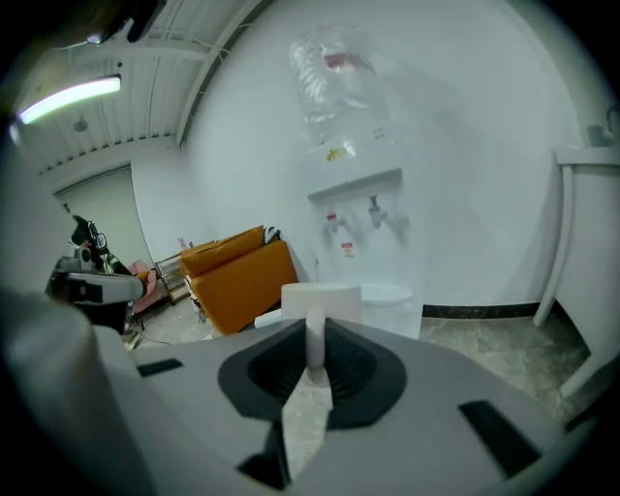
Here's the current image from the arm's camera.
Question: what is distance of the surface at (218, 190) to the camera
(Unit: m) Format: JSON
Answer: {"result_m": 1.502}

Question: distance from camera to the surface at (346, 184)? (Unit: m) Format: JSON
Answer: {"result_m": 0.319}

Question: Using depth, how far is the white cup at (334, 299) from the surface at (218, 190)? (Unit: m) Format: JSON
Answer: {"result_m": 1.945}

